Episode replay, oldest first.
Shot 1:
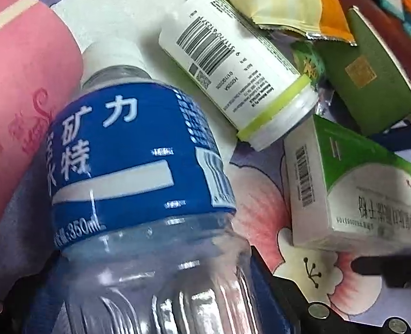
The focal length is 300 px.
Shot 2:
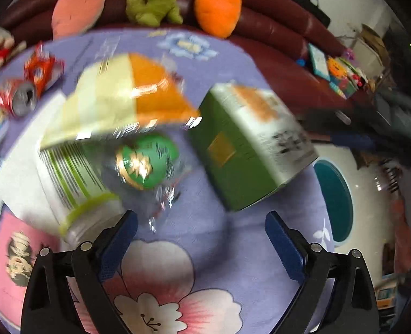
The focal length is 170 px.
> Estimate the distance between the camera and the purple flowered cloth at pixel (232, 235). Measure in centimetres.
~14.2 centimetres
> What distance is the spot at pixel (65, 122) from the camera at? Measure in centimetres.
~7.5 centimetres
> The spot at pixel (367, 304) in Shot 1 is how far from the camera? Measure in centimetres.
~18.1 centimetres
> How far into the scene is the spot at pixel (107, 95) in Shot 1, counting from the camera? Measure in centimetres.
~8.4 centimetres
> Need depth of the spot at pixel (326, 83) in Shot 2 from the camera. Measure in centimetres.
~85.3 centimetres
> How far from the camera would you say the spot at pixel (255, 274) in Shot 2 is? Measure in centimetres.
~13.0 centimetres
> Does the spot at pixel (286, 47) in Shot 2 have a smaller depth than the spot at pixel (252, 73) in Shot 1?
No
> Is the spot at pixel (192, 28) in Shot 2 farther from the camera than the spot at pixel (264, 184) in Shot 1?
Yes
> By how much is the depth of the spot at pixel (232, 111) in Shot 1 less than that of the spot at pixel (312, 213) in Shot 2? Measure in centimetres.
2.4 centimetres
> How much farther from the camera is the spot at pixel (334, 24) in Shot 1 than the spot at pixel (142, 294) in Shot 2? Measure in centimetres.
8.9 centimetres
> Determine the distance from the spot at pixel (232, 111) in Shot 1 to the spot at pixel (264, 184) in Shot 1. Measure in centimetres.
~4.7 centimetres
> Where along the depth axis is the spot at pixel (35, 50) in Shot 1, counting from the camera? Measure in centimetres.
~8.3 centimetres
